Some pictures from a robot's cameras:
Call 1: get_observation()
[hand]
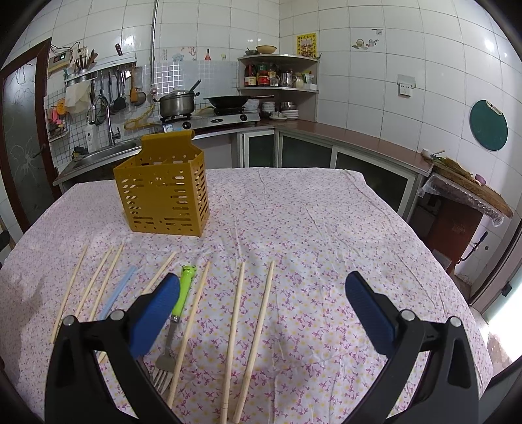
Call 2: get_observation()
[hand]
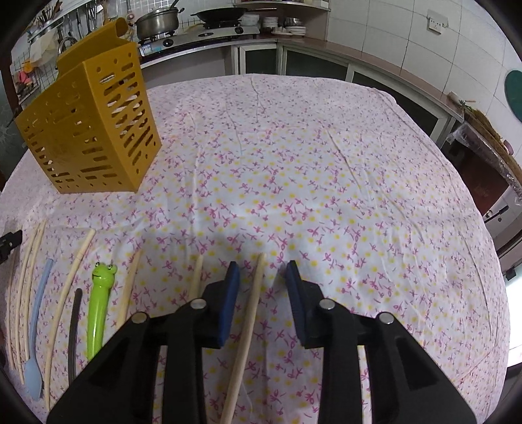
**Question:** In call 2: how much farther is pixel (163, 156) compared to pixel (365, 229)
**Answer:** 4.8 cm.

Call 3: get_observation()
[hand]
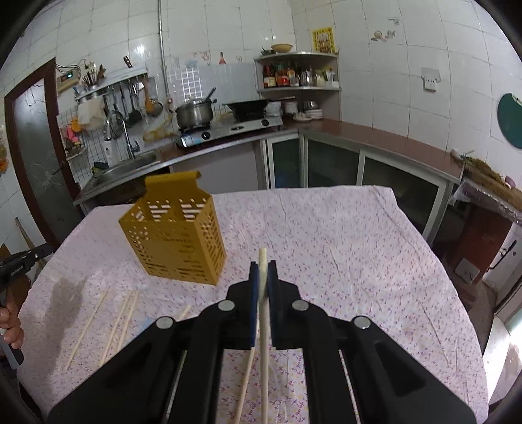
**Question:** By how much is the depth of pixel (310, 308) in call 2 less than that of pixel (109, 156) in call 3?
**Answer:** 106.0 cm.

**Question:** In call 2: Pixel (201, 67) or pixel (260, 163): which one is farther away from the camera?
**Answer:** Pixel (201, 67).

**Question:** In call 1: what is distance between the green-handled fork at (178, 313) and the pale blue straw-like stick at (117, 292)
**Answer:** 10.7 cm.

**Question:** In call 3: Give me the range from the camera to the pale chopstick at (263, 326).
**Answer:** 10.8 cm.

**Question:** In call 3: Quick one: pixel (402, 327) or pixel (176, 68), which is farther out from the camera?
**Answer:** Pixel (176, 68).

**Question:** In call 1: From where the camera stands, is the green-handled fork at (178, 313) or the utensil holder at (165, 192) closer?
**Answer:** The green-handled fork.

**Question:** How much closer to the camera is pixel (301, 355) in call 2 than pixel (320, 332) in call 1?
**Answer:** 9.9 cm.

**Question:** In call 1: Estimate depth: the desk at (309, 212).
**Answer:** 40.0 cm.

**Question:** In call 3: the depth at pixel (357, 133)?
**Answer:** 116.2 cm.

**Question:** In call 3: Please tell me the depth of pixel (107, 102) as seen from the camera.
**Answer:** 97.1 cm.

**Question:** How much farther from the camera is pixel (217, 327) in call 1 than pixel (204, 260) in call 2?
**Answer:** 7.2 cm.

